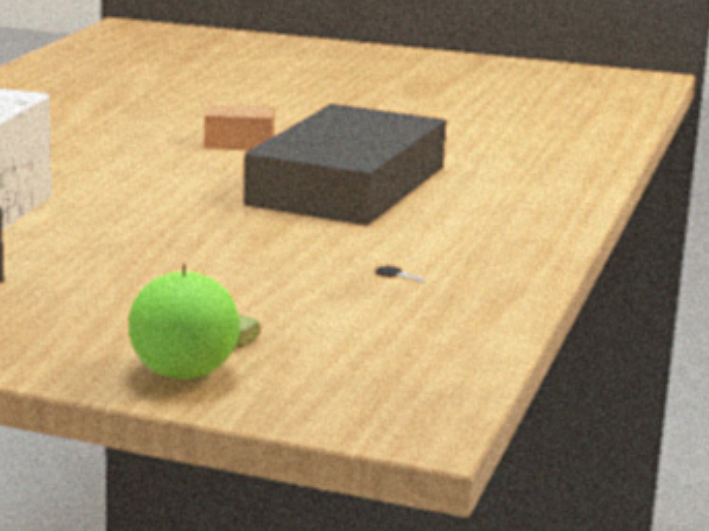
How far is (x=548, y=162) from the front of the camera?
1.778 meters

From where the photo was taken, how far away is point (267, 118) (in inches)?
69.39

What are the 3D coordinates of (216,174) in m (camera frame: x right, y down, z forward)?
(-0.138, -0.091, 1.696)

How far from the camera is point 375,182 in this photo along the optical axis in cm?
155.9

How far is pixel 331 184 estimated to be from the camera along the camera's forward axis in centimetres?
156.3

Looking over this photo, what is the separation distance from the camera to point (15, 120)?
150.8cm

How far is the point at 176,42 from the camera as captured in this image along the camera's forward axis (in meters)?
2.235

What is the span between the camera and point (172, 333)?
3.895 ft

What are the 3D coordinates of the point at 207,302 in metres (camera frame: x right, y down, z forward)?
(-0.104, 0.026, 1.197)

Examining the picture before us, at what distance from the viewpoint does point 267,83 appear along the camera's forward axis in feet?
6.711

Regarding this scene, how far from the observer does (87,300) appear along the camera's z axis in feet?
4.475
